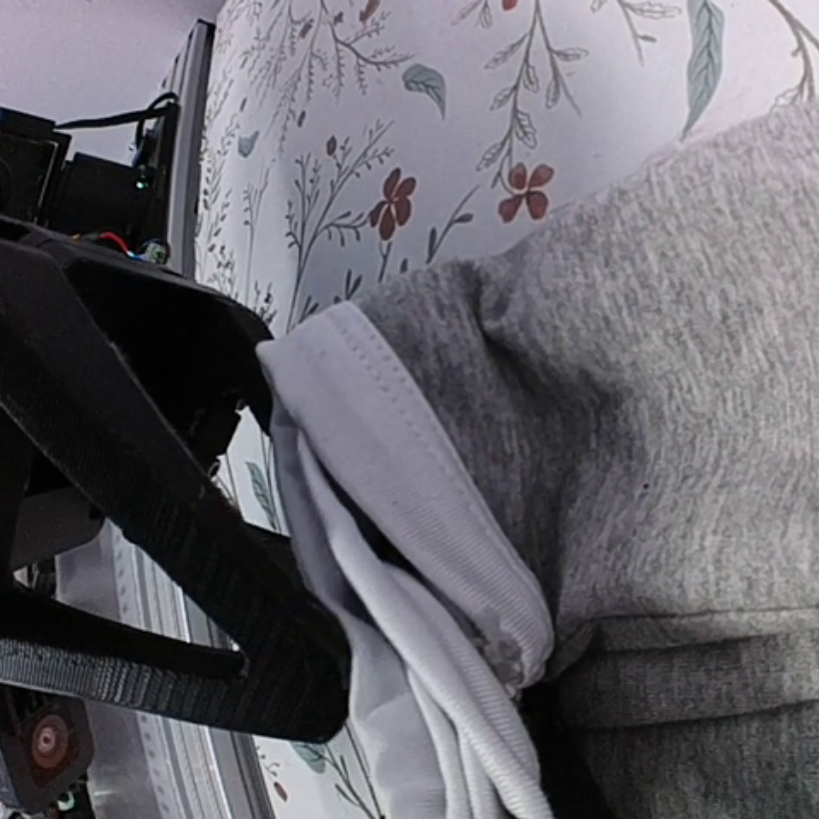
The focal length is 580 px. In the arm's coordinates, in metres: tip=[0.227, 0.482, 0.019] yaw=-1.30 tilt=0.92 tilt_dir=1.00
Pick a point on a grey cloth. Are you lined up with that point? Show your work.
Grey cloth: at (731, 400)
Where the gripper would land if it went straight down: (497, 702)
Gap right in the picture ≈ 0.041 m
Gap up in the picture ≈ 0.049 m
Picture right, in the arm's axes = (cos(yaw), sin(yaw)) = (cos(-1.30), sin(-1.30)) = (0.267, -0.964)
Picture up, in the arm's axes = (-sin(yaw), cos(yaw)) = (0.964, 0.267)
Move = gap right * picture right + gap up * picture up = 0.041 * (0.267, -0.964) + 0.049 * (0.964, 0.267) = (0.058, -0.026) m
Target = tip + move = (0.227, 0.482) + (0.058, -0.026) = (0.285, 0.456) m
Length of the move = sqrt(0.058^2 + (-0.026)^2) = 0.064 m
Lined up (within 0.02 m)? 0.064 >= 0.02, so no
